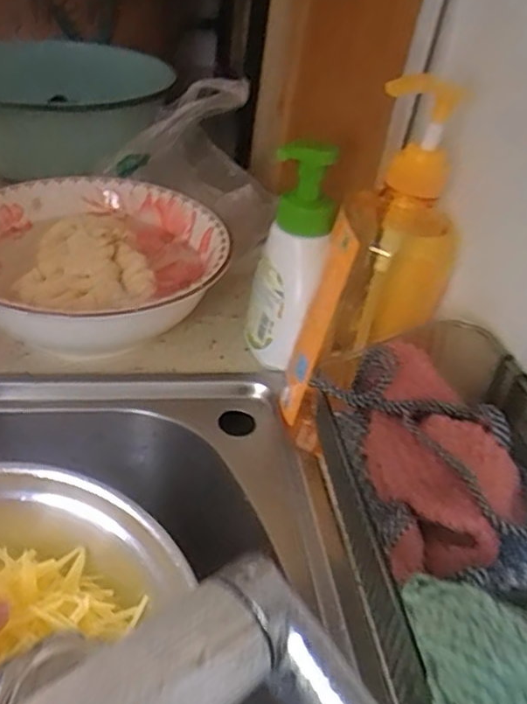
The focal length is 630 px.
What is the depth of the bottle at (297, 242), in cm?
53.4
